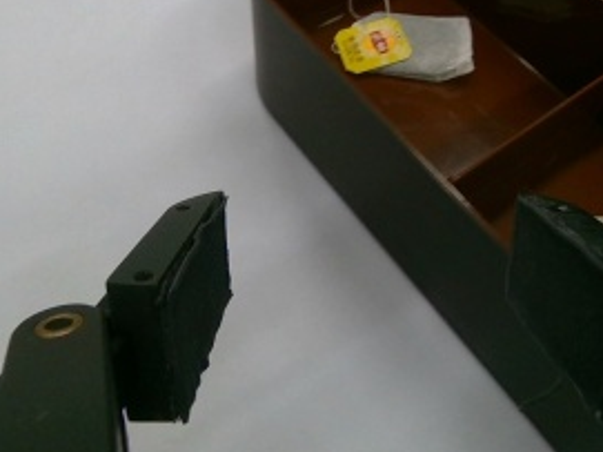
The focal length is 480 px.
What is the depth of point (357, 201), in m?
0.186
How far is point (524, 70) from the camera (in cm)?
23.8
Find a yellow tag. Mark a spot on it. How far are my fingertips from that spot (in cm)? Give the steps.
Where the fingertips would meet: pixel (368, 232), depth ≈ 11.4 cm
Yellow tag: pixel (374, 47), depth ≈ 22.7 cm
Forward = object depth − fingertip depth = 22.7 − 11.4 = 11.3 cm
Right of the fingertips ≈ 1.3 cm
Down from the fingertips ≈ -7.9 cm
Straight-line distance = √(forward² + right² + down²) = √(11.3² + 1.3² + (-7.9)²) = 13.8 cm
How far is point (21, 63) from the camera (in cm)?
21.8
